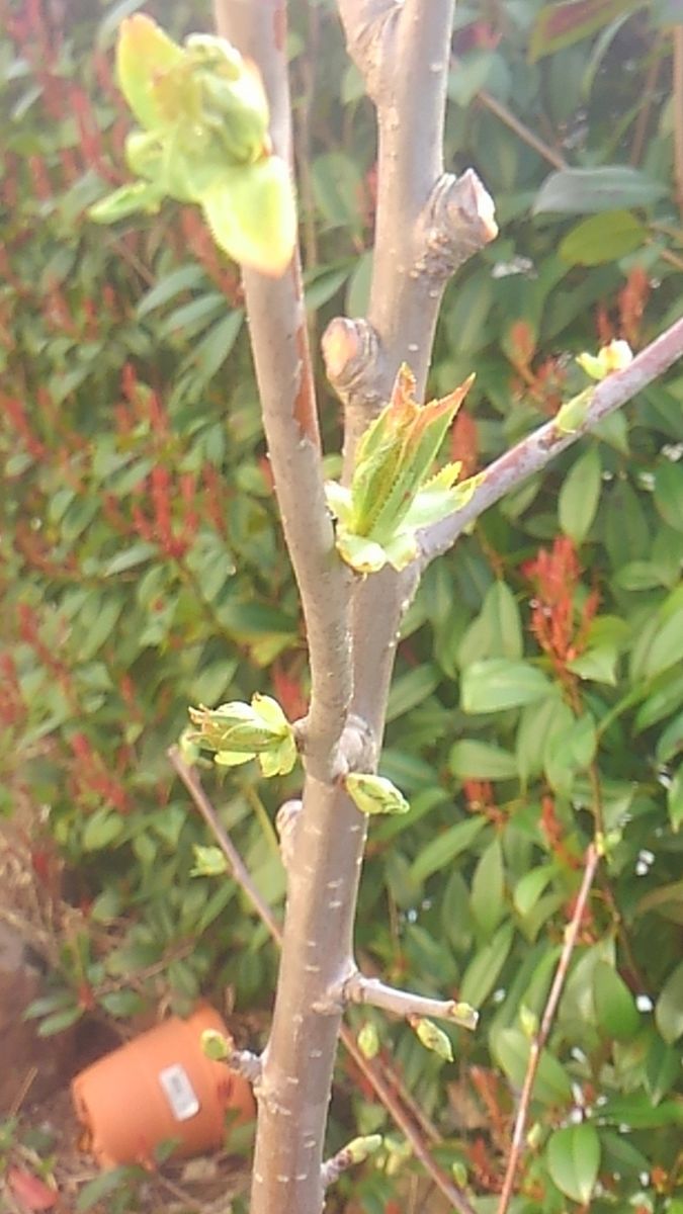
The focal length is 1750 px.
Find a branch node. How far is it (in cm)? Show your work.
Position in the image: (454, 225)
Opposite edges: (433, 278), (476, 174)
Size in pixels = √((476 − 433)² + (278 − 174)²) = 113 px
Physical size ≈ 3.0 cm
Depth = focal length × physical size ÷ size in pixels = 1750 × 3.0 ÷ 113 = 46.5 cm
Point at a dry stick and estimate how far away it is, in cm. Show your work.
Position in the image: (406, 1002)
Opposite edges: (343, 984), (477, 1019)
Size in pixels = √((477 − 343)² + (1019 − 984)²) = 138 px
Physical size ≈ 4.4 cm
Depth = focal length × physical size ÷ size in pixels = 1750 × 4.4 ÷ 138 = 55.8 cm
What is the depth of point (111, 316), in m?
1.200
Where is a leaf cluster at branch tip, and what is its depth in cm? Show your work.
Position in the image: (203, 142)
Opposite edges: (133, 16), (276, 273)
Size in pixels = √((276 − 133)² + (273 − 16)²) = 294 px
Physical size ≈ 5.6 cm
Depth = focal length × physical size ÷ size in pixels = 1750 × 5.6 ÷ 294 = 33.3 cm
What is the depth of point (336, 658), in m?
0.435
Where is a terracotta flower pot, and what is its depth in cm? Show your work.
Position in the image: (159, 1094)
Opposite edges: (84, 1123), (225, 1067)
Size in pixels = √((225 − 84)² + (1123 − 1067)²) = 152 px
Physical size ≈ 10.7 cm
Depth = focal length × physical size ÷ size in pixels = 1750 × 10.7 ÷ 152 = 123.2 cm
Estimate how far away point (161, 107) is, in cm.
32.7
